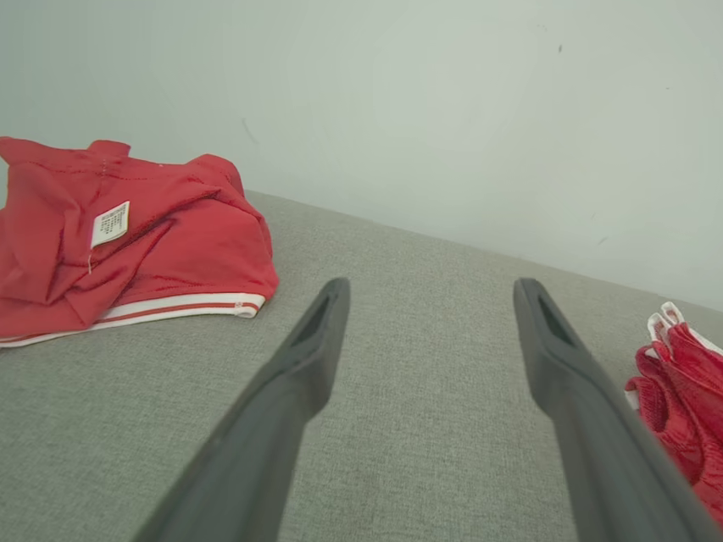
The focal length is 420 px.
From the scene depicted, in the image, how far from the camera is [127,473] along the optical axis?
21.8cm

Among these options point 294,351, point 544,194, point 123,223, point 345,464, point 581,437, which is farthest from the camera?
point 544,194

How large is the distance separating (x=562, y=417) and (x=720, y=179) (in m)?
0.68

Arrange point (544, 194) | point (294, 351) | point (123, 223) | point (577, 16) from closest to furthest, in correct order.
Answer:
point (294, 351) < point (123, 223) < point (577, 16) < point (544, 194)

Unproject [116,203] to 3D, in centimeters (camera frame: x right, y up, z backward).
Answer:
(-16.4, 4.6, -30.2)

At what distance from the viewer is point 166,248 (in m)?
0.29

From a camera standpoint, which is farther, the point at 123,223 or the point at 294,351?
the point at 123,223

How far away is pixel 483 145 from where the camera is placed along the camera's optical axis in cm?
55.3

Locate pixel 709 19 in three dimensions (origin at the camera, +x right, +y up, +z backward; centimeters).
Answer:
(42.9, 31.4, -42.5)

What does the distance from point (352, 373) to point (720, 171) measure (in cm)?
60.6

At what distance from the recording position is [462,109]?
1.753ft

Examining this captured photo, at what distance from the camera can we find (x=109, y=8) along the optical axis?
0.55 m

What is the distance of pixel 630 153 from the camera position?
0.52 metres

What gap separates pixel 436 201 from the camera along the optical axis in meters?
0.61

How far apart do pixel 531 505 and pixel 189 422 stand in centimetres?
19.1

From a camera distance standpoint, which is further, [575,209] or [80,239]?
[575,209]

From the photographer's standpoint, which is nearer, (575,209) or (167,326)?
(167,326)

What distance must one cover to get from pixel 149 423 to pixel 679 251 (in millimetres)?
712

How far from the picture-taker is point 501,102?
521 mm

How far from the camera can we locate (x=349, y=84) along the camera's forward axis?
0.55 meters

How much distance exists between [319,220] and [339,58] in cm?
23.8

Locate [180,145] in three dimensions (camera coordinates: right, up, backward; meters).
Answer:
(-0.262, 0.185, -0.634)

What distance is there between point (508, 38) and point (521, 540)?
20.58 inches
